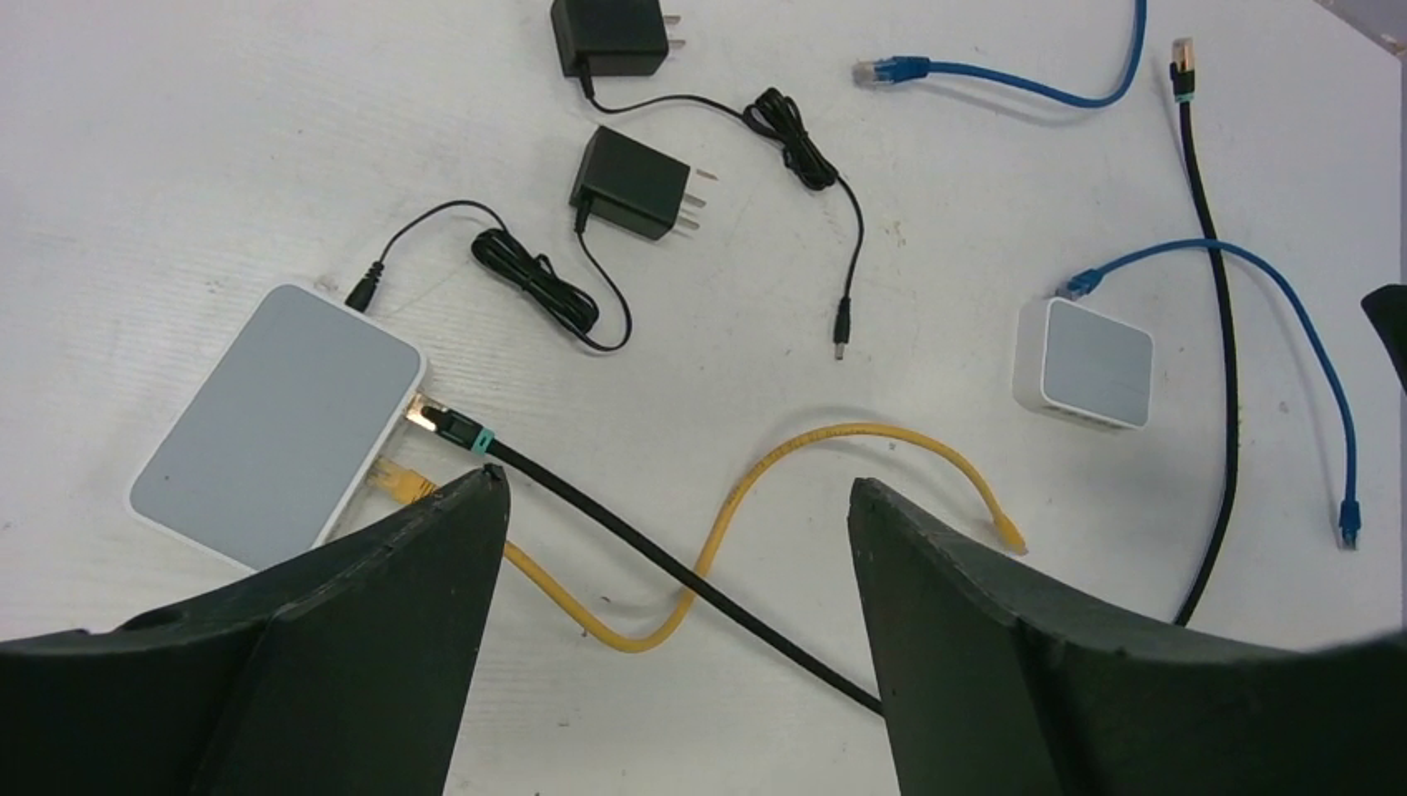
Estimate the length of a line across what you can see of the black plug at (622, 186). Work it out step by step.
Real span ~ 5.0 cm
Edges: (579, 172), (681, 207)
Span in pixels = sqrt((681 - 579)**2 + (207 - 172)**2) = 108 px
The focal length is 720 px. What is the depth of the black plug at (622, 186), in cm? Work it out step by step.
Distance from the camera = focal length * real span / span in pixels = 720 * 5.0 / 108 = 33.3 cm
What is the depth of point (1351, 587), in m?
0.594
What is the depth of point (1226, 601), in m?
0.529
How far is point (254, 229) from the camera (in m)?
0.295
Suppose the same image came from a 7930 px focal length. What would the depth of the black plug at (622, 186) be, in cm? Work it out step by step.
Distance from the camera = focal length * real span / span in pixels = 7930 * 5.0 / 108 = 367.1 cm
